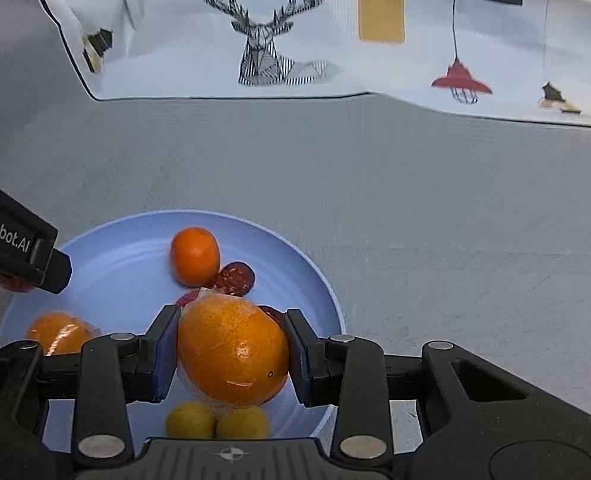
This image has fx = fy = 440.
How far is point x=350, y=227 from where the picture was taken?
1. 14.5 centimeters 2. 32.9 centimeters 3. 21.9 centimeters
2.
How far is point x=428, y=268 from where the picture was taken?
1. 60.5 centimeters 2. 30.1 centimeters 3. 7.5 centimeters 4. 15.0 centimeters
2.
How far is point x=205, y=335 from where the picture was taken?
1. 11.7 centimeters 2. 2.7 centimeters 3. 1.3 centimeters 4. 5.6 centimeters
1.
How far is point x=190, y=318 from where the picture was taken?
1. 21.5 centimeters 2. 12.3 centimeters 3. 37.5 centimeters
2.
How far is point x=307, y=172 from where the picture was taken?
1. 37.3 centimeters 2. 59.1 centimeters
1.
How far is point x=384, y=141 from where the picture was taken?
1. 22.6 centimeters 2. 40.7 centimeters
2.
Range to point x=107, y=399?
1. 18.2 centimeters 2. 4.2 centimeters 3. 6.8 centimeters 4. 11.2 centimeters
3.
